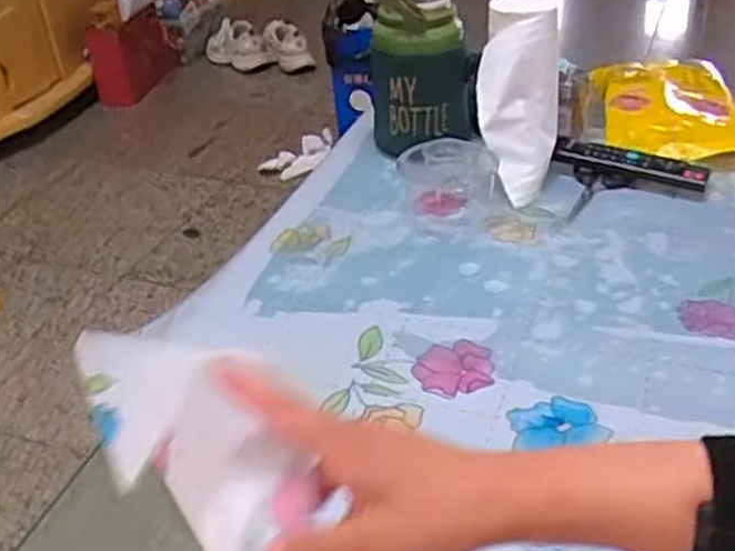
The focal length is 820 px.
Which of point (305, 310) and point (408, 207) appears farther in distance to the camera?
point (408, 207)

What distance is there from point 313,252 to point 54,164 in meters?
1.371

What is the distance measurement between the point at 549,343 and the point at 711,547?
0.308 meters

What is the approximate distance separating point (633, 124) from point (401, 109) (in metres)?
0.255

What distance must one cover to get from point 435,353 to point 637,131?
0.403 meters

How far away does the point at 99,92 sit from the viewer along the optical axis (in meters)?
2.123

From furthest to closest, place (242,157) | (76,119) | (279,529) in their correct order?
(76,119) → (242,157) → (279,529)

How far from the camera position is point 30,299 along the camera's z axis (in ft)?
4.919

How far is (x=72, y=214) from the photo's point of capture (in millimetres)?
1724

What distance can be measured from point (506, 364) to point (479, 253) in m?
0.162

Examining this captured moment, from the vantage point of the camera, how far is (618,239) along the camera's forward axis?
0.749 metres

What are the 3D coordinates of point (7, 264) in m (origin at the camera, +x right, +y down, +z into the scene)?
(-0.686, -0.020, 1.597)

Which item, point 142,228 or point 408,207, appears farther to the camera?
point 142,228

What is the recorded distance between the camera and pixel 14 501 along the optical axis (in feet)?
3.658

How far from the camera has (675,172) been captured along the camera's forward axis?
2.634 ft

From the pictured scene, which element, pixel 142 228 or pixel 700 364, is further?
pixel 142 228

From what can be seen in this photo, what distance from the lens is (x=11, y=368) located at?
134.2cm

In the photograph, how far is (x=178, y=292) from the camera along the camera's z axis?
5.014ft

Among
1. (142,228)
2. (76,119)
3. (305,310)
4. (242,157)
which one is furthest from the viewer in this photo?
(76,119)

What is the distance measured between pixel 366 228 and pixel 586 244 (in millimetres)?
210

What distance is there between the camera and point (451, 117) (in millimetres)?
881

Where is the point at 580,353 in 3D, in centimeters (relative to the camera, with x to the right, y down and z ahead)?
(16.5, 6.1, 62.3)

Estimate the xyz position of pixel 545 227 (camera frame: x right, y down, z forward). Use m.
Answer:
(0.173, -0.047, 0.785)
